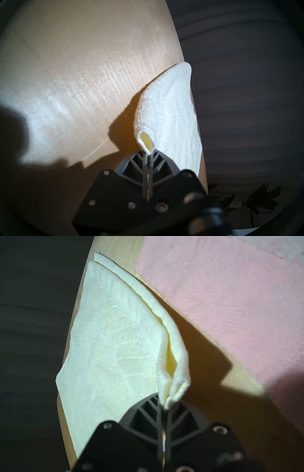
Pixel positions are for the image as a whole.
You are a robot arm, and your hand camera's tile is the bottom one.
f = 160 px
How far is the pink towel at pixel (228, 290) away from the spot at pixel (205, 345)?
36 millimeters.

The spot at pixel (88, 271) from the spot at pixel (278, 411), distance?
341 millimeters.

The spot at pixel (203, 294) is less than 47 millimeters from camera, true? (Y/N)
N.

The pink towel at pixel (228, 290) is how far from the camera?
85 millimeters.

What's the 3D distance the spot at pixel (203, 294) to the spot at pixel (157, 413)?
79 millimeters.

